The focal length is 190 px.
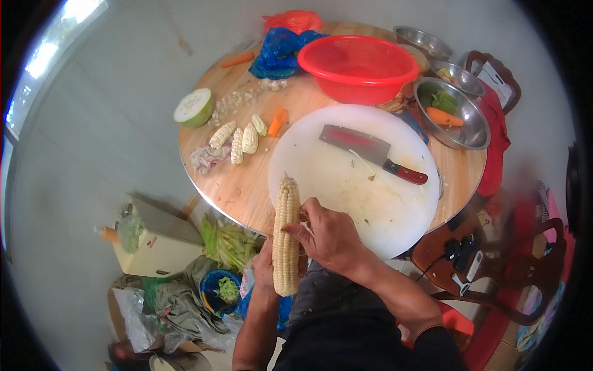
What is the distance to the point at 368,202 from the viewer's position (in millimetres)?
382

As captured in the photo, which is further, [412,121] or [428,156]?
[412,121]

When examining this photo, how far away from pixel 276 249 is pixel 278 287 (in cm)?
7.5

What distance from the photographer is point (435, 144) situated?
433 mm

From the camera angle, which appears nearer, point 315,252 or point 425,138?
point 315,252

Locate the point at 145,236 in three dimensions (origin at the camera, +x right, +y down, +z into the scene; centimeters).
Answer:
(-65.6, 21.1, 66.0)

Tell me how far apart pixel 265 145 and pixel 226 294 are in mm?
835

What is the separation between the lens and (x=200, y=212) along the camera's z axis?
1.097 metres

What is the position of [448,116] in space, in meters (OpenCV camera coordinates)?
(0.509, -0.234, 0.418)

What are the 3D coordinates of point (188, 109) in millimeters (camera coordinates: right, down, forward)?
(-341, -267, 531)

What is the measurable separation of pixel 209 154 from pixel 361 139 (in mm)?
420

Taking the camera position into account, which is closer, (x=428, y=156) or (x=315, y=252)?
(x=315, y=252)

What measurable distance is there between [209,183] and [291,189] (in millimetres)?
316

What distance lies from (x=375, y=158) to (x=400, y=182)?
8.3 cm

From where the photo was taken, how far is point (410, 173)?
1.204 feet

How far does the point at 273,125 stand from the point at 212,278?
79.9 cm

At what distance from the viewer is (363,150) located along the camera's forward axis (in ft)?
1.404

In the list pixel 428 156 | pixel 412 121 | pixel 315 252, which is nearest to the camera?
pixel 315 252

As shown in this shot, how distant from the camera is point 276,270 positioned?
305 millimetres

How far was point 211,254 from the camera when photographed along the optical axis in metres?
0.972

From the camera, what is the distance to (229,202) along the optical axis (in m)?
0.483

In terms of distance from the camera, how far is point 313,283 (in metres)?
0.442

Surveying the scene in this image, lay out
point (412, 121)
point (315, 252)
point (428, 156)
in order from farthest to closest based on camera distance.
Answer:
1. point (412, 121)
2. point (428, 156)
3. point (315, 252)
